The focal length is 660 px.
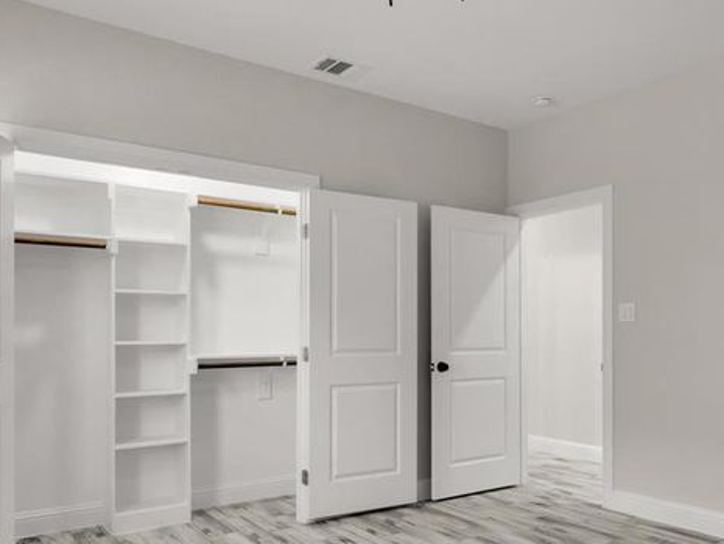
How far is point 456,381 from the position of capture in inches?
185

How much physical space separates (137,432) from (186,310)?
2.73ft

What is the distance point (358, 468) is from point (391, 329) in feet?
3.15

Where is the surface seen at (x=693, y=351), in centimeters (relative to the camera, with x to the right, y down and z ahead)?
(206, 49, 381)

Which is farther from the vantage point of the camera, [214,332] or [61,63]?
[214,332]

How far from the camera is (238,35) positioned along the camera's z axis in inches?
154

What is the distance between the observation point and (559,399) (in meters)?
6.58

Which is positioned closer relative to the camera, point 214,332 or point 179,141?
point 179,141

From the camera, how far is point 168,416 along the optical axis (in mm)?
4419

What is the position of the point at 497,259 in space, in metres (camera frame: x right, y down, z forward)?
(1.05, -0.09, 5.01)

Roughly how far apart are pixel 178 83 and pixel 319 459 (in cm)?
237

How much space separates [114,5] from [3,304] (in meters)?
1.59

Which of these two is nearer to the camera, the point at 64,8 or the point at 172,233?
the point at 64,8

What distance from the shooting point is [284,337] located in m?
5.07

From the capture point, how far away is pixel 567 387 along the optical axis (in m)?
6.50

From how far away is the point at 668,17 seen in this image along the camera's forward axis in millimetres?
3397

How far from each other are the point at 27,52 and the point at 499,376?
3496mm

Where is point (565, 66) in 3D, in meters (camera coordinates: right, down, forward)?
(1.27, -1.27, 4.08)

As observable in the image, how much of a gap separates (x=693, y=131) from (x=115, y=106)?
11.0 ft

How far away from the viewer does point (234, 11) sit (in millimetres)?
3641

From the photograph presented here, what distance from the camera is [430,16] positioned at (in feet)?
11.6
